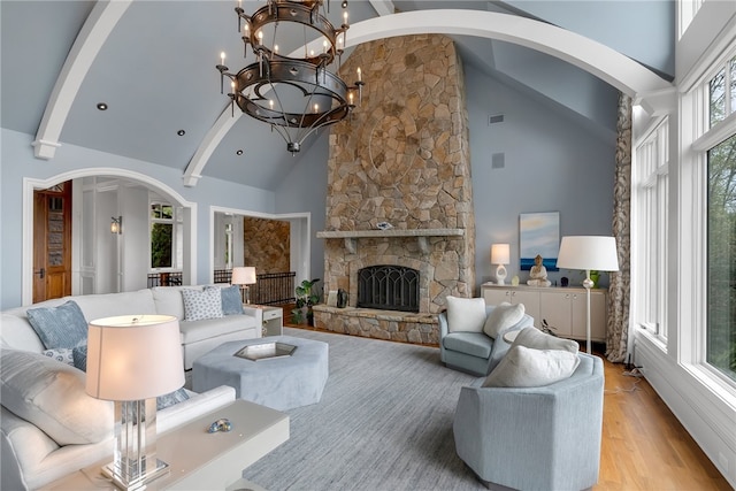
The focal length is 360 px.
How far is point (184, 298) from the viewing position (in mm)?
4844

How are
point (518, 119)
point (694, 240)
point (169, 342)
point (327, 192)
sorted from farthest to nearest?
point (327, 192) > point (518, 119) > point (694, 240) > point (169, 342)

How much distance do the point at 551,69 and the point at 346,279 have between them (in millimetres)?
4689

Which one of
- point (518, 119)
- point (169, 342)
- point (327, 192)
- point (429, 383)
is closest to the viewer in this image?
point (169, 342)

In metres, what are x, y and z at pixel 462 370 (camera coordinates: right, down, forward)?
(1.12, 1.48, 4.30)

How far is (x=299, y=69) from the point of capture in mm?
2627

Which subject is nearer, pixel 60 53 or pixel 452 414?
pixel 452 414

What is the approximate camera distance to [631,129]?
4.43 metres

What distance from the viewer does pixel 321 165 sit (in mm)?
8039

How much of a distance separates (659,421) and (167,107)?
22.4 feet

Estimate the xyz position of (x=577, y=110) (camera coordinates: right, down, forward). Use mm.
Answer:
(2914, -1868, 5066)

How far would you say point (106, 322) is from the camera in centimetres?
157

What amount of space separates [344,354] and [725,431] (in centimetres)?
376

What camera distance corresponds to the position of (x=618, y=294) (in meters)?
4.63

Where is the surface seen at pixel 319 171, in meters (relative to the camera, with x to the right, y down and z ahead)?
(-1.08, -1.62, 8.04)

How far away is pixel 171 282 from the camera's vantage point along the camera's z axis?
8.42 meters

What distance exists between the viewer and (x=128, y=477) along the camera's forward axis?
138cm

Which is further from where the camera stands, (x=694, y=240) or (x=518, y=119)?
(x=518, y=119)

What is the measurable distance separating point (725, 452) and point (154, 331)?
11.2 feet

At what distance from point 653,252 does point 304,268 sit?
647 centimetres

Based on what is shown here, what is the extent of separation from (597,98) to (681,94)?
2.11 meters

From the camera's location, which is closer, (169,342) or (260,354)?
(169,342)

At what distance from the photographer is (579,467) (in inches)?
84.3
